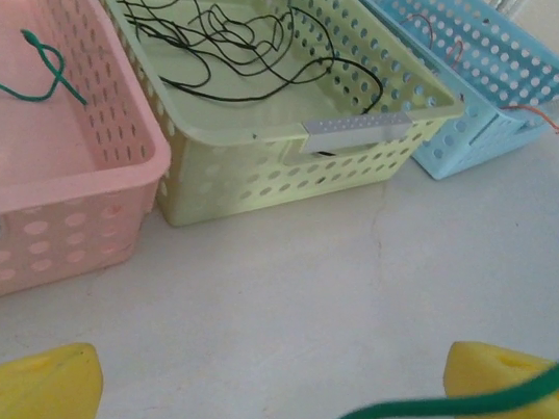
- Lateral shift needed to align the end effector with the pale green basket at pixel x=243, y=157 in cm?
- left by 1.4 centimeters
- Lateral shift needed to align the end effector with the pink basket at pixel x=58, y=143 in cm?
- left by 13.1 centimeters
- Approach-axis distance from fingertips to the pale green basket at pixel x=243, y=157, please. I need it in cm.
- 12.4 centimeters
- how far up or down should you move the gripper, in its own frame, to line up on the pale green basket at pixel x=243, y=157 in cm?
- up by 0.8 centimeters
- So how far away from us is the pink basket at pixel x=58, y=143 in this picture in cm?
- 25.1 centimeters
